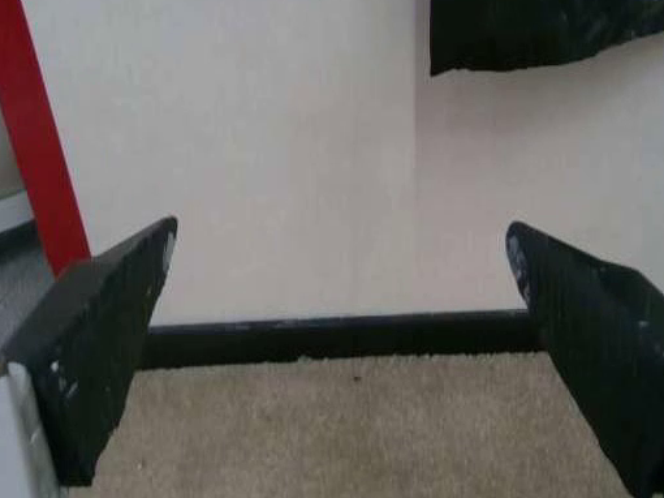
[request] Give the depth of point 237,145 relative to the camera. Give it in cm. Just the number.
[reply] 47.3
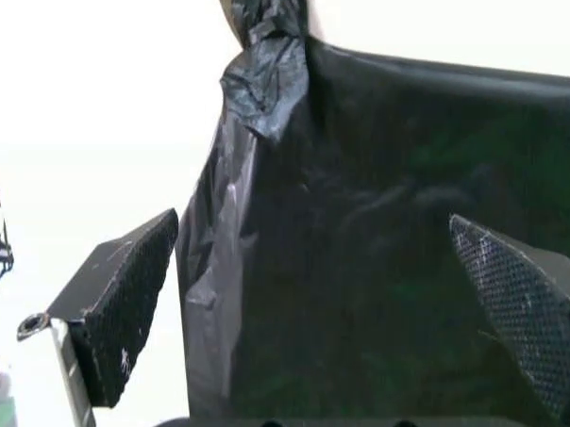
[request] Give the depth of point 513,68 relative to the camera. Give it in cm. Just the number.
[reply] 20.0
